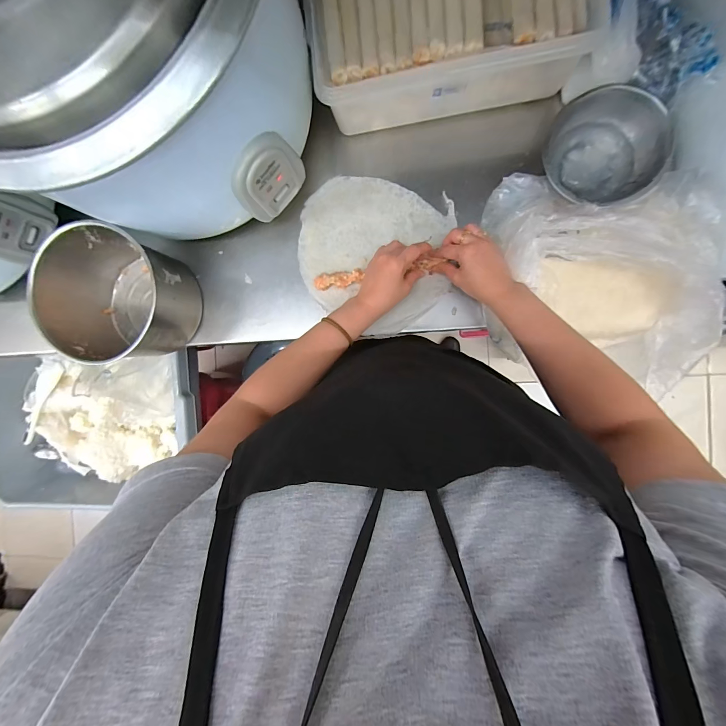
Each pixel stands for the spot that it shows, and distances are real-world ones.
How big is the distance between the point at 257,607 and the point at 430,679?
0.260ft

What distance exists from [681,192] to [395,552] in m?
0.53

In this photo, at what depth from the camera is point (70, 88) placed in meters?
0.24

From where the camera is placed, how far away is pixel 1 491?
768 mm

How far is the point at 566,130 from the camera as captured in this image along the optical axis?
422 millimetres

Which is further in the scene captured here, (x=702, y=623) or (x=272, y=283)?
(x=272, y=283)

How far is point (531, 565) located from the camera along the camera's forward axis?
0.484ft

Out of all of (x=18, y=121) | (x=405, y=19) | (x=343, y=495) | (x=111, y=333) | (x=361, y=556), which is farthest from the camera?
(x=111, y=333)

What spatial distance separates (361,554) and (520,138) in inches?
22.87

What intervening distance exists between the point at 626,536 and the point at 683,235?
0.41 meters

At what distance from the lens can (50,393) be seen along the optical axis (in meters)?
0.79

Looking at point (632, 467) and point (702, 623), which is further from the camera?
point (632, 467)

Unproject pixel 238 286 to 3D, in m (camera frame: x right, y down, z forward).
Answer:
(-0.213, -0.131, 0.537)

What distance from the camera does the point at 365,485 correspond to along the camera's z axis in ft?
0.61

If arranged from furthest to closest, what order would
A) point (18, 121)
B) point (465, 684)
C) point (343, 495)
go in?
point (18, 121)
point (343, 495)
point (465, 684)

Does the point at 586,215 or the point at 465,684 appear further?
the point at 586,215

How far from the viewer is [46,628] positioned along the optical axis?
142 millimetres

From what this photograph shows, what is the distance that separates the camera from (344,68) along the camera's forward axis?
0.41m

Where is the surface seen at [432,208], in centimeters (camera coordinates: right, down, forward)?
(11.0, -24.3, 49.1)

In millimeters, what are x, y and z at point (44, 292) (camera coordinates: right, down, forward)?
(-464, -103, 456)

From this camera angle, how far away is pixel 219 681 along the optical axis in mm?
128

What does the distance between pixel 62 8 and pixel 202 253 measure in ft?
1.05

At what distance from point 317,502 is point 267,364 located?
9.78 inches
